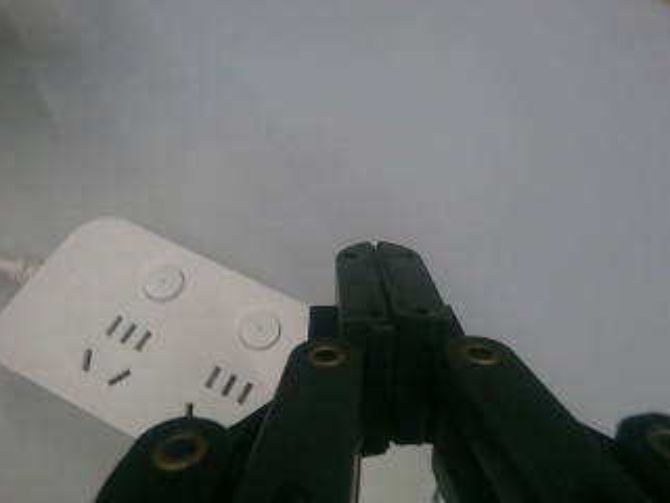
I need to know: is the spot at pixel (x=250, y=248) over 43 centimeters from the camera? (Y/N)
N
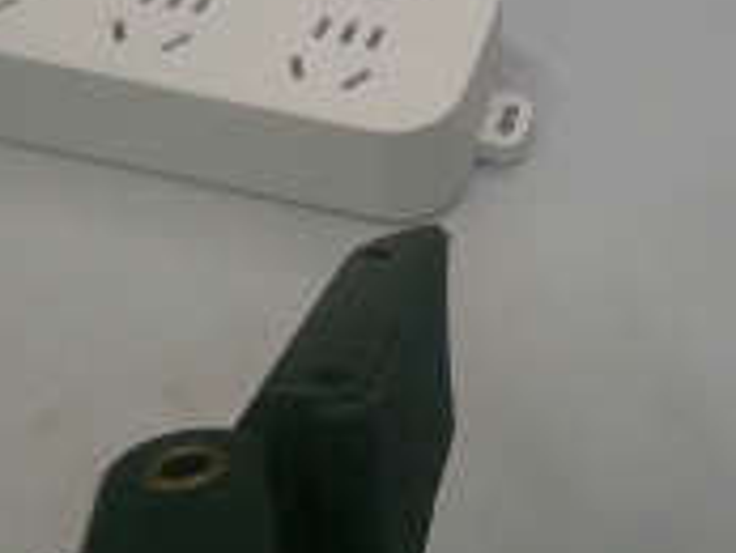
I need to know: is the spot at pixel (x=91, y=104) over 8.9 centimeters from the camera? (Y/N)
Y
